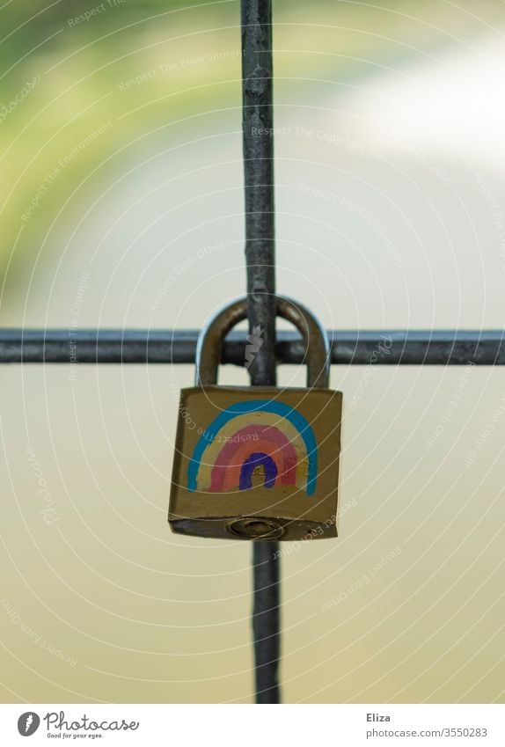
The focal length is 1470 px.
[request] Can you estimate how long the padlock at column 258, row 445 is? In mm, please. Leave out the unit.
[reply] 58
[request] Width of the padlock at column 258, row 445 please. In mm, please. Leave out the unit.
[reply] 39
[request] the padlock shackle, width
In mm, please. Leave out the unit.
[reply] 31
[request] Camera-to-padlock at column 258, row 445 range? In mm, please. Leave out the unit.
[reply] 354
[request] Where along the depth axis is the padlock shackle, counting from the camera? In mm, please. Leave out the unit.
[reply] 359
